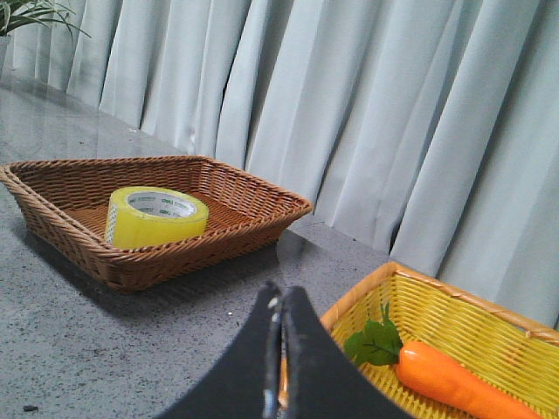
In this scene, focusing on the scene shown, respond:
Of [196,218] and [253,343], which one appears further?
[196,218]

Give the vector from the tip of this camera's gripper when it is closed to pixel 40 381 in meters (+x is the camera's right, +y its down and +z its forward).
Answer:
(-0.170, 0.095, 0.185)

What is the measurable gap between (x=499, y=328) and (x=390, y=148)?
31.0 centimetres

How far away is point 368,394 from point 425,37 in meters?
0.64

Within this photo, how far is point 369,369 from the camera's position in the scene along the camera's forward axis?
389 millimetres

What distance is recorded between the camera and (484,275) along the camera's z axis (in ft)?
2.07

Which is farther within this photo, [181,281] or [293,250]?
[293,250]

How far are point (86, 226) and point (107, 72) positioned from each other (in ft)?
2.41

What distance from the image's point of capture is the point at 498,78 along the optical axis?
1.928 ft

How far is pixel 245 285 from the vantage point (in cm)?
49.3

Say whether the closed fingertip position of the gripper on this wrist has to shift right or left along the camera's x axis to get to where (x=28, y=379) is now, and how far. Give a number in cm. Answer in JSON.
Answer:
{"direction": "left", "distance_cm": 17.9}

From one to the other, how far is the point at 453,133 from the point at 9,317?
0.57 metres

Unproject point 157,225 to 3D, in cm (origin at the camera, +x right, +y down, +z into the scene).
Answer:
(-13.1, 2.6, 44.6)

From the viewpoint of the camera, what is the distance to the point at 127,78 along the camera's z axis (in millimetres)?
1058

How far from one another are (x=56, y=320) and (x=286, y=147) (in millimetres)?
507

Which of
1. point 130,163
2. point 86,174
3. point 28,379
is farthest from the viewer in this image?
point 130,163

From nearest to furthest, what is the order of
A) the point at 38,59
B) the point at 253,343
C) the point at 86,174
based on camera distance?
the point at 253,343
the point at 86,174
the point at 38,59

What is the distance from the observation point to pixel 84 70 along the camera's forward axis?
3.821 ft

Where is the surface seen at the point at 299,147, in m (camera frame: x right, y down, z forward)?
(0.030, -0.096, 0.781)

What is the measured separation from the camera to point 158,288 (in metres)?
0.44

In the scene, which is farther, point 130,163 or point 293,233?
point 293,233

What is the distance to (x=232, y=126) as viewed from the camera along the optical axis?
0.86 m

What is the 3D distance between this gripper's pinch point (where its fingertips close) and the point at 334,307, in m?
0.26

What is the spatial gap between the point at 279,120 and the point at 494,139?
0.36 m

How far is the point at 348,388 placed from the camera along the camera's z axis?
0.07 m

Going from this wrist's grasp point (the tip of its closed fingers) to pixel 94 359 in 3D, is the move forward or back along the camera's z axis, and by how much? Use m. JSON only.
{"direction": "forward", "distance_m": 0.217}

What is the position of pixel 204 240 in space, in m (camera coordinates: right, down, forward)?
(-0.079, 0.040, 0.430)
